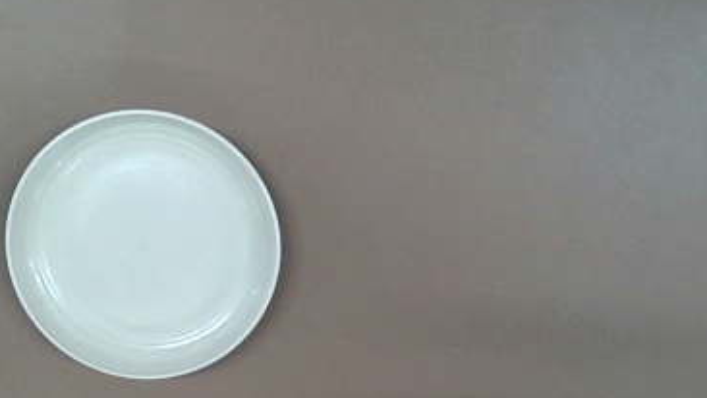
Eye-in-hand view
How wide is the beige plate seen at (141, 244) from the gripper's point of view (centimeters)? Looks like 20.1 centimeters.
